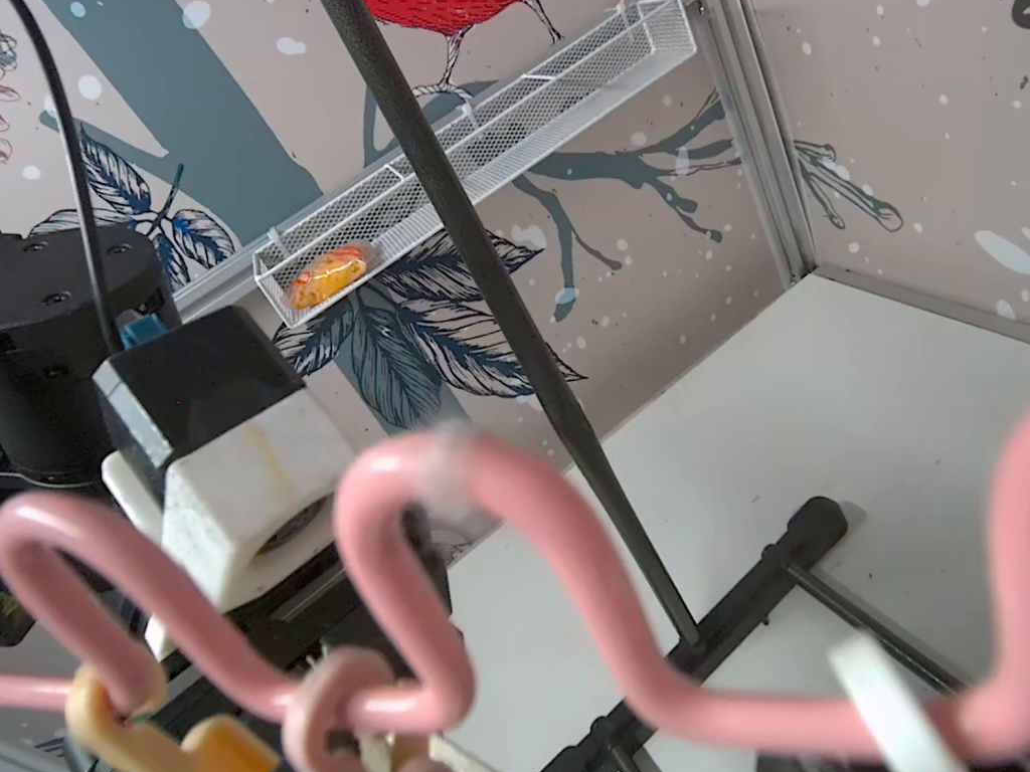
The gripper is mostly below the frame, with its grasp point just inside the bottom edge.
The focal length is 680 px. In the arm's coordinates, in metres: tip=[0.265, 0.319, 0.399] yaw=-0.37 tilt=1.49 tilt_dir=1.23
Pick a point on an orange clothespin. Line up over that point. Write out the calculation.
Orange clothespin: pixel (235, 757)
Spot straight below the gripper: below the picture
Error right in the picture ≈ -0.048 m
Error up in the picture ≈ 0.003 m
Picture right, in the arm's axes = (cos(yaw), sin(yaw)) = (cos(-0.37), sin(-0.37)) = (0.932, -0.362)
Picture up, in the arm's axes = (-sin(yaw), cos(yaw)) = (0.362, 0.932)
Move = error right × picture right + error up × picture up = -0.048 × (0.932, -0.362) + 0.003 × (0.362, 0.932) = (-0.044, 0.020) m
New position = tip + move = (0.265, 0.319) + (-0.044, 0.020) = (0.221, 0.339) m
Length of the move = √((-0.044)² + 0.020²) = 0.048 m
Already lined up (within 0.02 m)? 0.048 ≥ 0.02, so no
